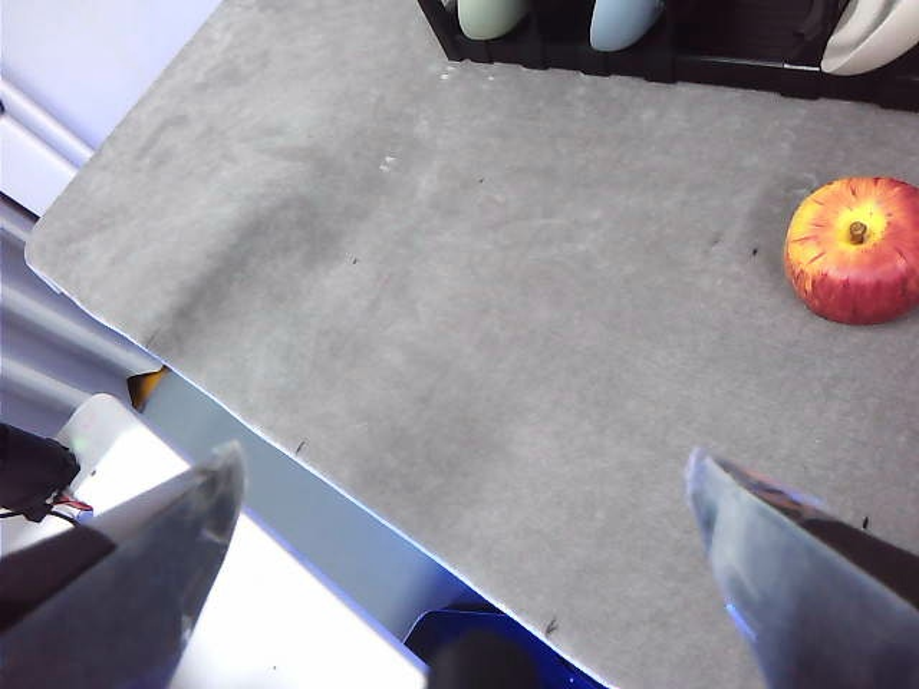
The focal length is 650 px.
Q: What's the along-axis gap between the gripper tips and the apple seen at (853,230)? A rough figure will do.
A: 19 cm
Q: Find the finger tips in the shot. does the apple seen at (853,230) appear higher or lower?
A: higher
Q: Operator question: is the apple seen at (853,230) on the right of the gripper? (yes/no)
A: yes
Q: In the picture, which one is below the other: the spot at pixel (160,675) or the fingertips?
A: the spot at pixel (160,675)
